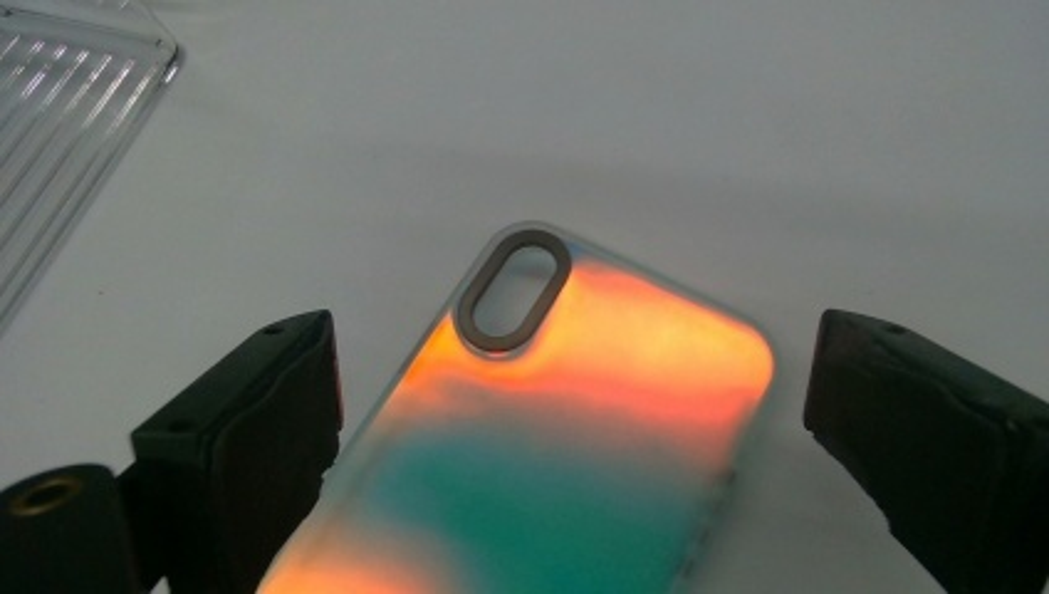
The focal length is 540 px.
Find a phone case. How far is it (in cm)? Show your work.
Position in the image: (530, 476)
Endpoints: (387, 397), (699, 553)
Apparent size = √((699 − 387)² + (553 − 397)²) = 349 px
Actual size ≈ 8.1 cm
Depth = focal length × actual size / apparent size = 540 × 8.1 / 349 = 12.5 cm
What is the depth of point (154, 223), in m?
0.164
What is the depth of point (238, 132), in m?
0.174
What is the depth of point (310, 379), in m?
0.079
